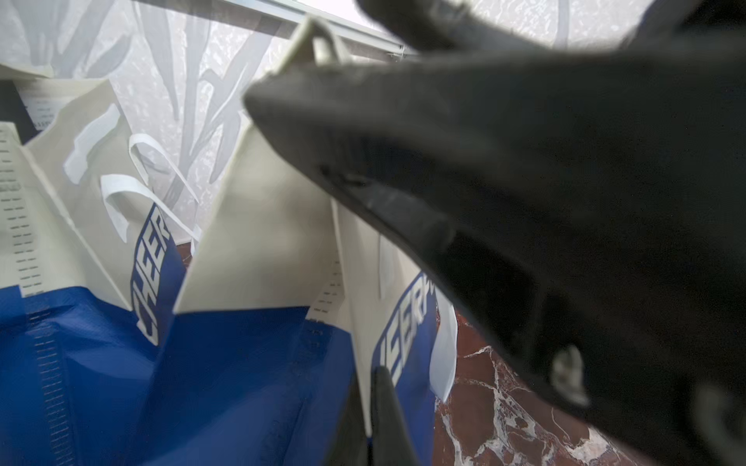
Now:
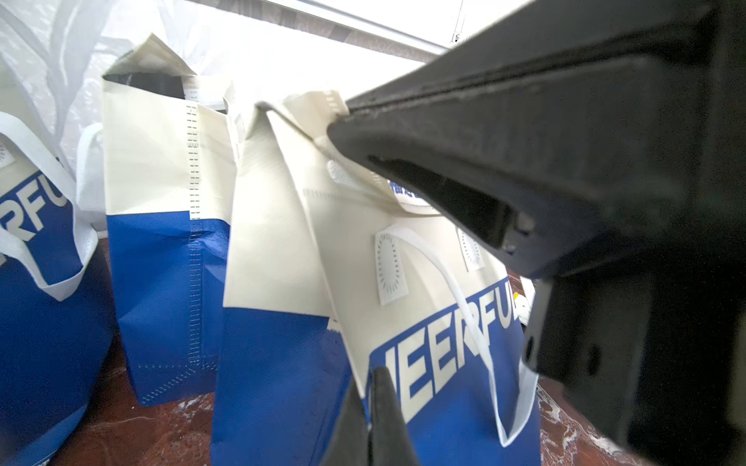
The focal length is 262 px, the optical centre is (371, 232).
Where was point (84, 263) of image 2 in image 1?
out of view
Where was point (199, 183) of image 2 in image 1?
[33, 242]
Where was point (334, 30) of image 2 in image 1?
[261, 21]
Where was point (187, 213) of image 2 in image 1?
[14, 290]
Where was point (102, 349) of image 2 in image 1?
out of view
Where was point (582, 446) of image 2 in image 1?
[560, 461]
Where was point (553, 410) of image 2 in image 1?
[528, 424]
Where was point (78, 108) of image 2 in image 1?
out of view
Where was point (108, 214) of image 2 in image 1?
out of view
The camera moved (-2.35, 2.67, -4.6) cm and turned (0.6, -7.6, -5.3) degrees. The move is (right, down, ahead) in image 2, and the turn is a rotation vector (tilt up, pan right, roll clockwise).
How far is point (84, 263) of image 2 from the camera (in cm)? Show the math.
In image 1: out of view, so can't triangulate
Depth by eye ≈ 22.4 cm
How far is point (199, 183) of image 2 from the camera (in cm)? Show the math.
In image 1: (33, 242)
Lens distortion: small
Corrected for the turn = (33, 242) rotated by (-0.6, 7.6, 5.3) degrees = (113, 218)
Shift in x = 113 − 199 = -86 px
Pixels from centre = 113 − 371 = -258 px
Depth = (focal length × move right − pixels from centre × move ahead) ÷ shift = (262 × (-2.35) − (-258) × (-4.6)) ÷ (-86) = (-615.7 − 1186.8) ÷ (-86) = -1802.5 ÷ (-86) = 21.0 cm
